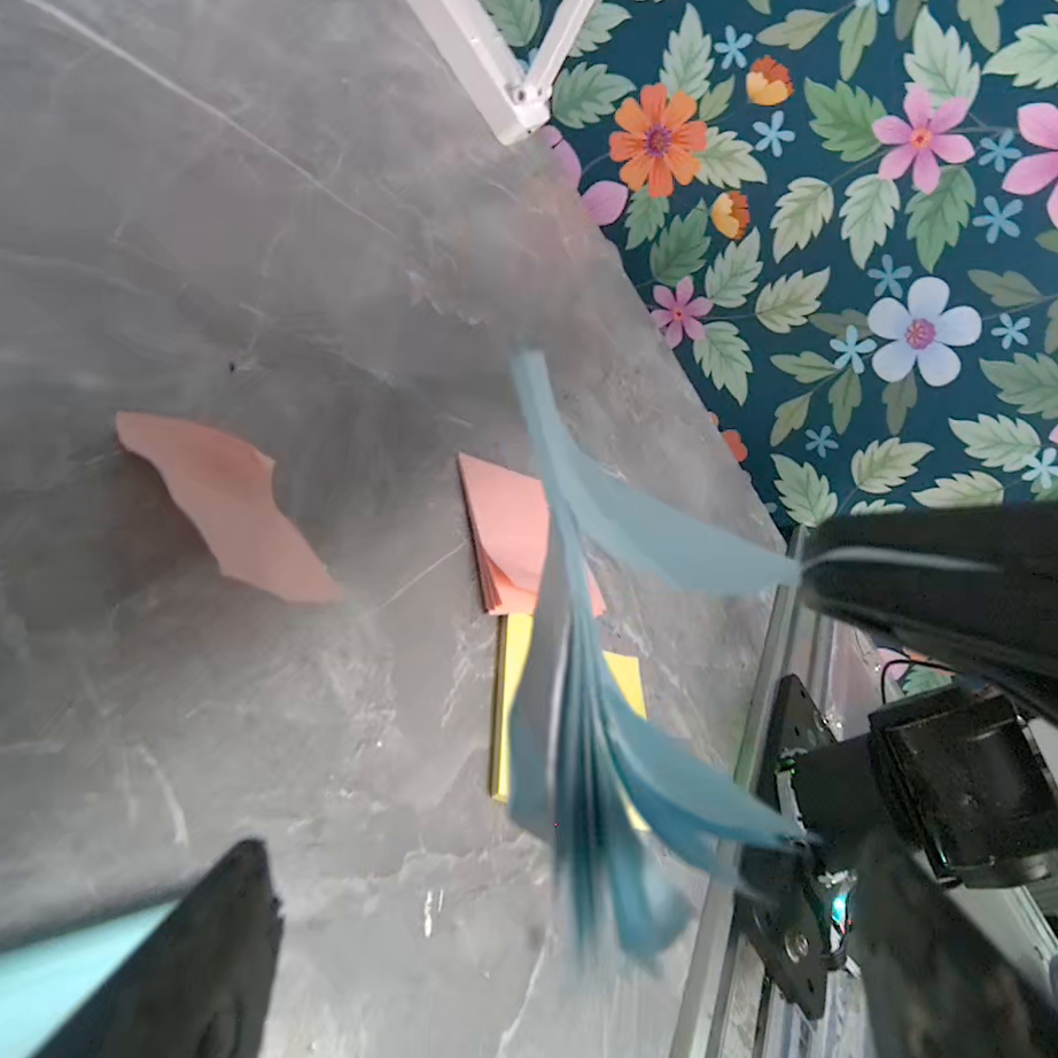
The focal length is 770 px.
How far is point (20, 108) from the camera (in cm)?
25.8
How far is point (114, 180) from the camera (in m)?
0.276
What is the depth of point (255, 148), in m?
0.346
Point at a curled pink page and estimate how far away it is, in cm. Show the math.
Location: (216, 474)
Edge pixels: (170, 418), (314, 602)
Apparent size = √((314 − 170)² + (602 − 418)²) = 234 px
Real size ≈ 7.4 cm
Depth = focal length × real size / apparent size = 770 × 7.4 / 234 = 24.4 cm
